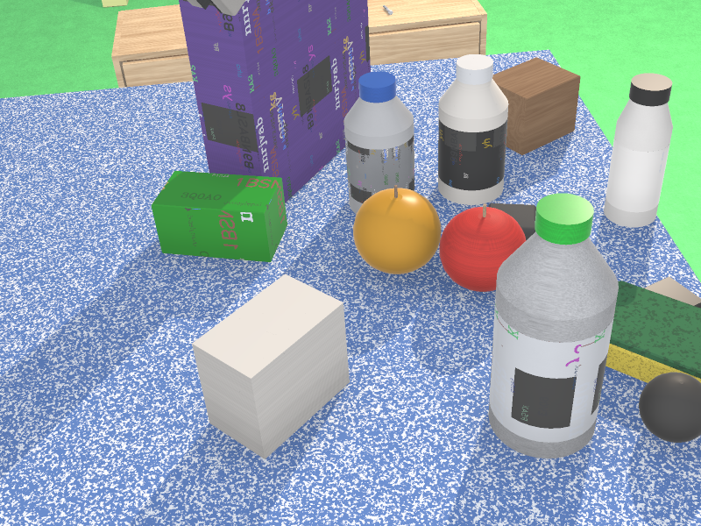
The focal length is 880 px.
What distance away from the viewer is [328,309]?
0.555 m

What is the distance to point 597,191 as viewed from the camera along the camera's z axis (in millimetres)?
772

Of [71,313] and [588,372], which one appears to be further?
[71,313]

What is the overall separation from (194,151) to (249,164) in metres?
0.150

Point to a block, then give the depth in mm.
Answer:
[538, 103], 804 mm

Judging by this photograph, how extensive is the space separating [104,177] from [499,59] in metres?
0.458

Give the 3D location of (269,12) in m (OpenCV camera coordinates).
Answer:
(-0.063, -0.195, 0.685)

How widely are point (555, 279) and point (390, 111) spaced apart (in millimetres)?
279

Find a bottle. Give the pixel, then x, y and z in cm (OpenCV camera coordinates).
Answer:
(378, 140), at (2.2, -9.8, 70.7)

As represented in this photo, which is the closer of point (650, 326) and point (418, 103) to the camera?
point (650, 326)

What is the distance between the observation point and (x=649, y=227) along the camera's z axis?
2.382 feet

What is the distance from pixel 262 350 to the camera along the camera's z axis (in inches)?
20.82

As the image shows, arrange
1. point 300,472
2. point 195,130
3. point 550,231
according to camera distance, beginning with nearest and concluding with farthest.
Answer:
point 550,231 → point 300,472 → point 195,130

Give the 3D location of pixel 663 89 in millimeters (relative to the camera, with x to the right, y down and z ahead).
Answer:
(235, -130, 659)

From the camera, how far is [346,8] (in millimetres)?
788

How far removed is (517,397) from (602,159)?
1.206 feet

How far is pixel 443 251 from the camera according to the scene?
65.4 cm

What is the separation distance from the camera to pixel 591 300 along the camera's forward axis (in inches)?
18.68

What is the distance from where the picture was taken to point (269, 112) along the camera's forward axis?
72.2 cm

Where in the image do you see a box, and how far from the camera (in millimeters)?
(221, 216), 697 millimeters
